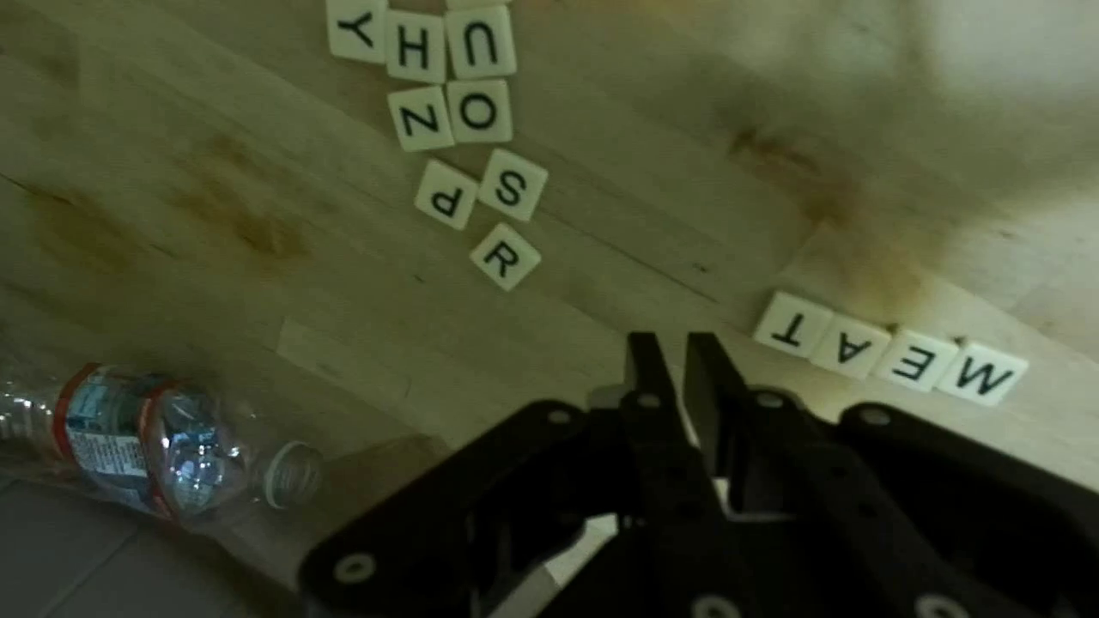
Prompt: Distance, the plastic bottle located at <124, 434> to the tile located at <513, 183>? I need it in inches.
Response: approx. 7.4 inches

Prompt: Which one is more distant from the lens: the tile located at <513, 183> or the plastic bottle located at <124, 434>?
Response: the plastic bottle

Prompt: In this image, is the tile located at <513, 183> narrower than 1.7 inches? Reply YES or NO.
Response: YES

